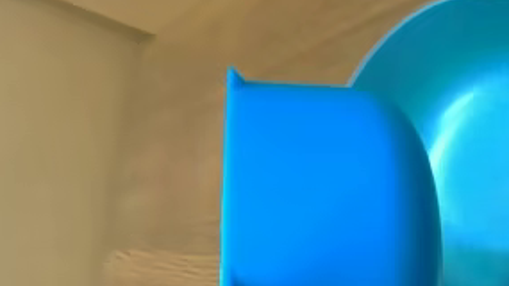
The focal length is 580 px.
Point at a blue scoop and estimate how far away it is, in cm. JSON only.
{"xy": [329, 218], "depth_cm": 10.5}
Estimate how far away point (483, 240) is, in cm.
31.5
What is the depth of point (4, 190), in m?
0.880
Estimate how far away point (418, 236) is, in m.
0.106
